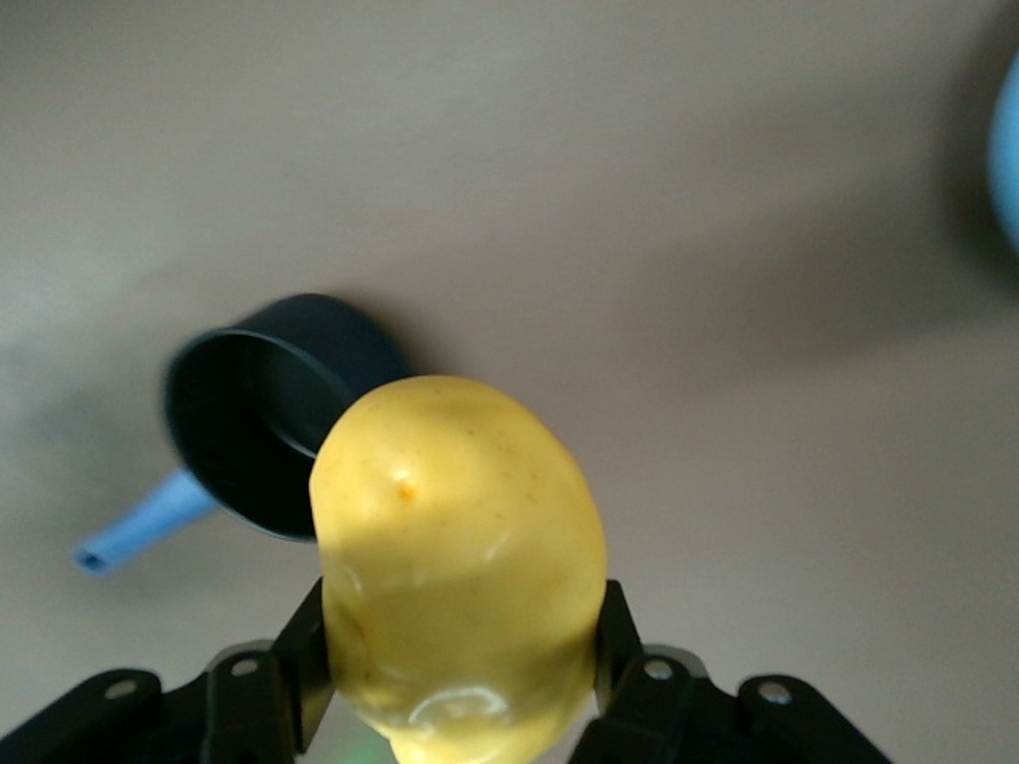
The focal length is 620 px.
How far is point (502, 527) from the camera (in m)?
0.12
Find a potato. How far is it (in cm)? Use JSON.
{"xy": [457, 526], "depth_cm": 12.0}
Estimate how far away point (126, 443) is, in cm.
59.5
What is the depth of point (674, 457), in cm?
43.1
